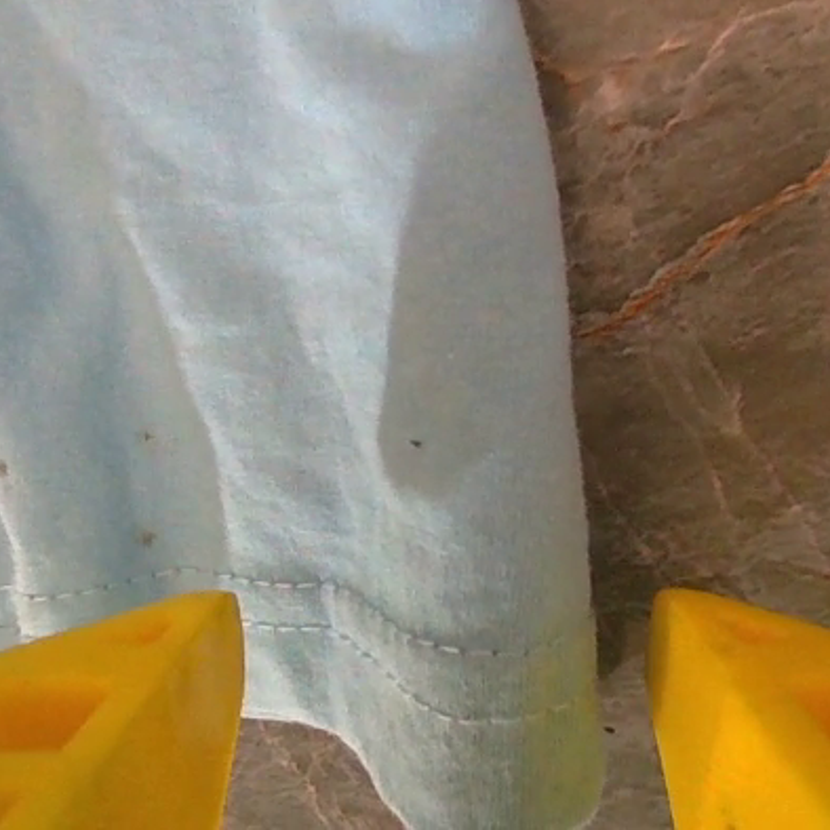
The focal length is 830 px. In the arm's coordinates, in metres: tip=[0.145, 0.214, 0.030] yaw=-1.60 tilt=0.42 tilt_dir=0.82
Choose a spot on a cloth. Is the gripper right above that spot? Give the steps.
Cloth: at (165, 262)
Where the gripper would land: (445, 627)
Offset right in the image: about -0.045 m
Offset up in the image: about 0.039 m
Image right, in the arm's axes = (cos(yaw), sin(yaw)) = (cos(-1.60), sin(-1.60)) = (-0.029, -1.000)
Image up, in the arm's axes = (-sin(yaw), cos(yaw)) = (1.000, -0.029)
Move = offset right * image right + offset up * image up = -0.045 * (-0.029, -1.000) + 0.039 * (1.000, -0.029) = (0.040, 0.044) m
Target = tip + move = (0.145, 0.214) + (0.040, 0.044) = (0.185, 0.258) m
Length of the move = sqrt(0.040^2 + 0.044^2) = 0.059 m
Lined up (within 0.02 m)? 0.059 >= 0.02, so no
